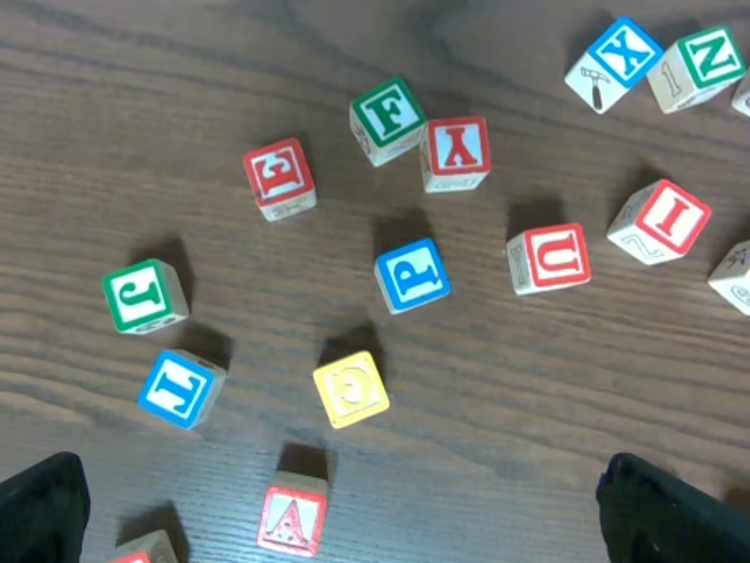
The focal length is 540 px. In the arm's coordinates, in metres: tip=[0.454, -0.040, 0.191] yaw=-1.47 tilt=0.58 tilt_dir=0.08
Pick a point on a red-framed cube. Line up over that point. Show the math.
Red-framed cube: pixel (274, 163)
Where the gripper would land: (331, 406)
Gap right in the picture ≈ -0.030 m
Gap up in the picture ≈ 0.122 m
Picture right, in the arm's axes = (cos(yaw), sin(yaw)) = (cos(-1.47), sin(-1.47)) = (0.101, -0.995)
Picture up, in the arm's axes = (-sin(yaw), cos(yaw)) = (0.995, 0.101)
Move = gap right × picture right + gap up × picture up = -0.030 × (0.101, -0.995) + 0.122 × (0.995, 0.101) = (0.118, 0.042) m
Target = tip + move = (0.454, -0.040) + (0.118, 0.042) = (0.572, 0.002) m
Distance to move = √(0.118² + 0.042²) = 0.125 m
Lined up to begin with (within 0.02 m)? 0.125 ≥ 0.02, so no
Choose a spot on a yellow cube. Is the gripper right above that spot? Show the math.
Yellow cube: pixel (347, 378)
Where the gripper would land: (331, 406)
Gap right in the picture ≈ 0.007 m
Gap up in the picture ≈ 0.013 m
Picture right, in the arm's axes = (cos(yaw), sin(yaw)) = (cos(-1.47), sin(-1.47)) = (0.101, -0.995)
Picture up, in the arm's axes = (-sin(yaw), cos(yaw)) = (0.995, 0.101)
Move = gap right × picture right + gap up × picture up = 0.007 × (0.101, -0.995) + 0.013 × (0.995, 0.101) = (0.014, -0.006) m
Target = tip + move = (0.454, -0.040) + (0.014, -0.006) = (0.468, -0.046) m
Distance to move = √(0.014² + (-0.006)²) = 0.015 m
Lined up (within 0.02 m)? 0.015 < 0.02, so yes
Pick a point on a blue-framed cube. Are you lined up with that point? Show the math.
Blue-framed cube: pixel (409, 268)
Where the gripper would land: (331, 406)
Gap right in the picture ≈ 0.038 m
Gap up in the picture ≈ 0.069 m
Picture right, in the arm's axes = (cos(yaw), sin(yaw)) = (cos(-1.47), sin(-1.47)) = (0.101, -0.995)
Picture up, in the arm's axes = (-sin(yaw), cos(yaw)) = (0.995, 0.101)
Move = gap right × picture right + gap up × picture up = 0.038 × (0.101, -0.995) + 0.069 × (0.995, 0.101) = (0.072, -0.031) m
Target = tip + move = (0.454, -0.040) + (0.072, -0.031) = (0.526, -0.071) m
Distance to move = √(0.072² + (-0.031)²) = 0.078 m
Lined up (within 0.02 m)? 0.078 ≥ 0.02, so no
